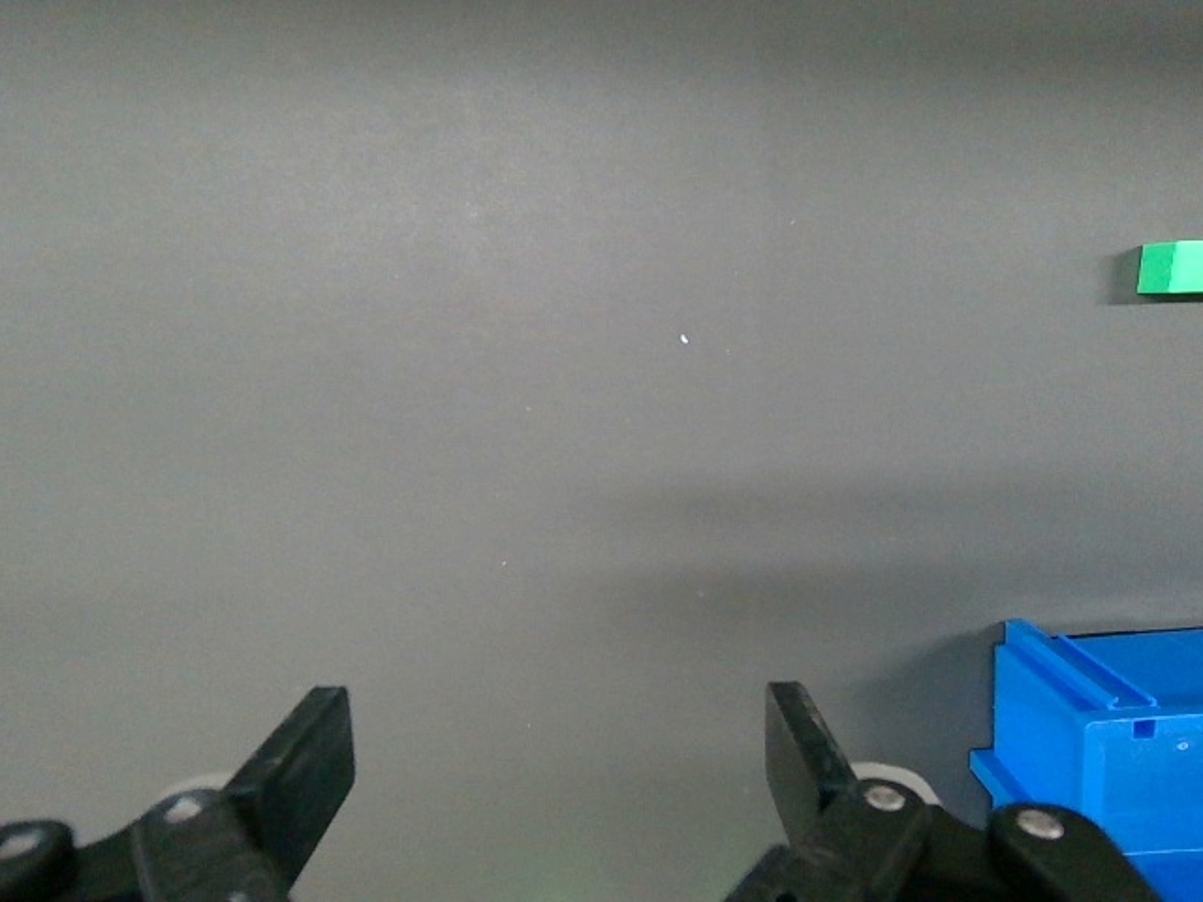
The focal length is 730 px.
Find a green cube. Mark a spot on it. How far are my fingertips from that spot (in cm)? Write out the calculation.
Where the fingertips would meet: pixel (561, 734), depth ≈ 16.4 cm
Green cube: pixel (1168, 265), depth ≈ 50.6 cm
Ahead = object depth − fingertip depth = 50.6 − 16.4 = 34.2 cm
Right of the fingertips ≈ 40.3 cm
Down from the fingertips ≈ -19.8 cm
Distance = √(ahead² + right² + down²) = √(34.2² + 40.3² + (-19.8)²) = 56.4 cm
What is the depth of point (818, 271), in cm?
53.6
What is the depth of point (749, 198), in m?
0.527
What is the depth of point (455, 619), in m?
0.588
